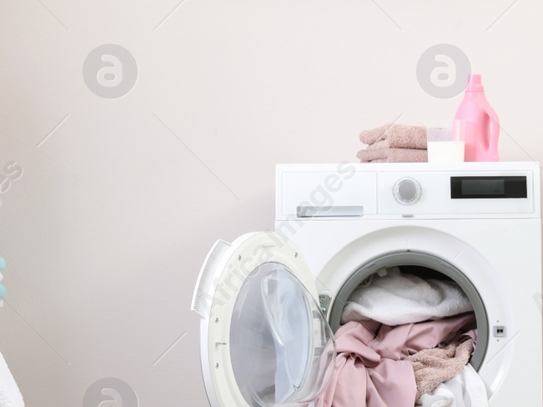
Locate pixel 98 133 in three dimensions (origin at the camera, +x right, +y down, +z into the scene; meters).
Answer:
(-0.48, -0.20, 3.04)

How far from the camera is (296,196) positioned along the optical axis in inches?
103

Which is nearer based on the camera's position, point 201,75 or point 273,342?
point 273,342

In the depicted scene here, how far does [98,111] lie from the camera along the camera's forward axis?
3044 mm

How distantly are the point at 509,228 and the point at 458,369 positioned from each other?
1.18 ft

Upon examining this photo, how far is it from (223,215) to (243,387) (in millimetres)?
969

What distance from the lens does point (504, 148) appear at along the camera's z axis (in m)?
2.98

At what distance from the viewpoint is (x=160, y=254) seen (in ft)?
9.94

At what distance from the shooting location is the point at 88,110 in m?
3.05

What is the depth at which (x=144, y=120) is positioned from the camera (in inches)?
120

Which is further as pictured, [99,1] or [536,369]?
[99,1]

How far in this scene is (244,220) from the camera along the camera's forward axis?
3014 millimetres

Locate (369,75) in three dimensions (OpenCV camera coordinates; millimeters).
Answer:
(271, -355, 3012)

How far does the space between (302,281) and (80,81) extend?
104 cm

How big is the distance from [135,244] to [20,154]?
0.41 m

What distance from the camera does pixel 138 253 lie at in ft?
9.95

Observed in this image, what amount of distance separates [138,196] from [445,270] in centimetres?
92

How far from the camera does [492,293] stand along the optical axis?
2.60 metres

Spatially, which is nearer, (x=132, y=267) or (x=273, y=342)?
(x=273, y=342)

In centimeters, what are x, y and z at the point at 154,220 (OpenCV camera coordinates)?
(-33, 5, 303)

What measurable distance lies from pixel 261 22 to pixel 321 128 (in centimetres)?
34
